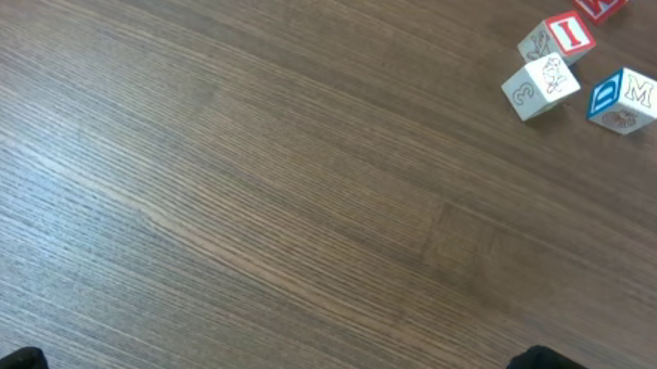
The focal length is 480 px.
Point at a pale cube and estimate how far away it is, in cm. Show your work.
Position in the image: (543, 84)
Edge pixels: (526, 64), (553, 107)
Size in the image = √((553 − 526)² + (107 − 64)²) = 51 px
Physical size ≈ 3.3 cm
Distance = focal length × physical size ÷ size in the image = 480 × 3.3 ÷ 51 = 31.1 cm
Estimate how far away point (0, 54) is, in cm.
28.8
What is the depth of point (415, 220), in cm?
30.1
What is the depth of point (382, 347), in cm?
27.5
